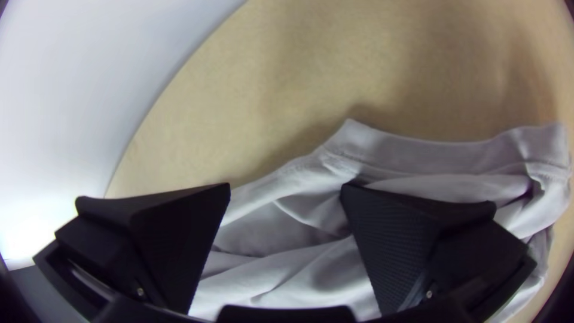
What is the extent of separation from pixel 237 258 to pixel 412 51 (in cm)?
17.9

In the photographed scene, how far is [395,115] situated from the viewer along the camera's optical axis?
10.4 centimetres

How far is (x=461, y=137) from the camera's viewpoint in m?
0.087

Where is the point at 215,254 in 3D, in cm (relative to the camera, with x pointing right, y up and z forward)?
(-5.4, -9.1, 13.3)

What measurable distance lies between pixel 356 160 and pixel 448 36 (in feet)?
0.320

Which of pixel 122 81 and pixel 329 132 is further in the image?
pixel 122 81

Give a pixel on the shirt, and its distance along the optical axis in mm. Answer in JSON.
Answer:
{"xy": [430, 152], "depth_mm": 92}

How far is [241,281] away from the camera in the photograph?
0.110 m

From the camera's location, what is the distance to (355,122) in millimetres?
110

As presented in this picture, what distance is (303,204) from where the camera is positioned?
0.113 metres

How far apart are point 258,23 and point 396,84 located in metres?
0.102

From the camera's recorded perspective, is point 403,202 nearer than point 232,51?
Yes

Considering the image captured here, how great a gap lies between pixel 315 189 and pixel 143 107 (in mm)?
238

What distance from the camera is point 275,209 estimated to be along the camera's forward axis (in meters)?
0.123

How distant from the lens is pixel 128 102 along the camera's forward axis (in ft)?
0.632

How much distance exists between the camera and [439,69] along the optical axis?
9.0cm

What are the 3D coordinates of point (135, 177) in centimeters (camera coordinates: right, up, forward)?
(-20.0, -5.5, 21.6)

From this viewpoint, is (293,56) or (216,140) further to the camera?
(216,140)
